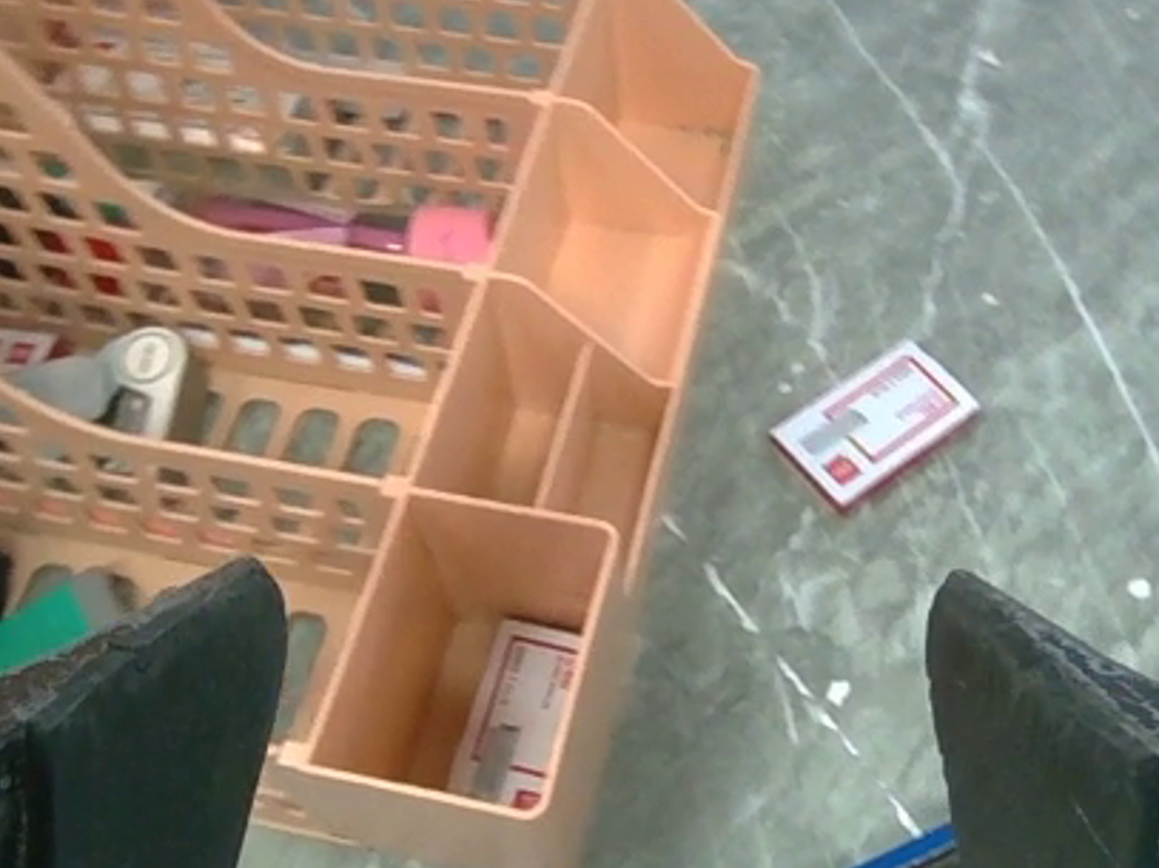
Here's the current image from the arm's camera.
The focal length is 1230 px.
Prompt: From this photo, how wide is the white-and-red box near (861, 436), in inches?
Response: Probably around 1.5 in.

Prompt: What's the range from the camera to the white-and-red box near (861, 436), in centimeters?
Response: The white-and-red box near (861, 436) sits about 44.6 cm away.

